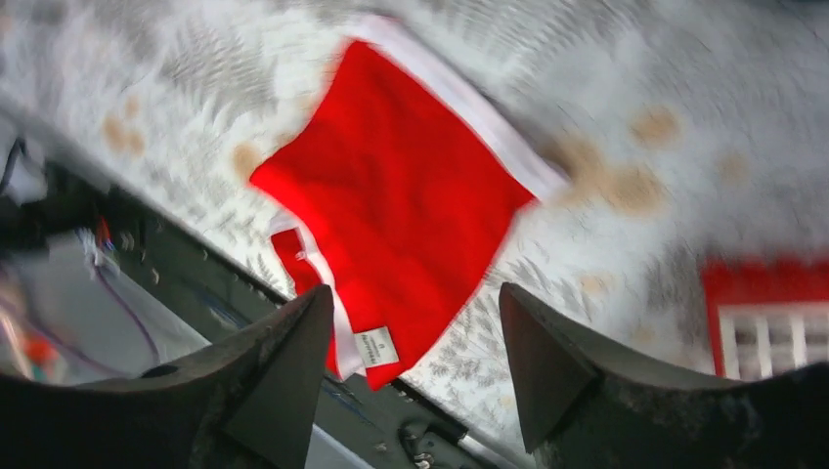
### How much farther forward along the gripper's pointing direction is the red cloth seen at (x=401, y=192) than the fingertips? A rough figure will do.
The red cloth: 0.14 m.

### Is the red cloth located at the right of the gripper, in this picture? (Y/N)
N

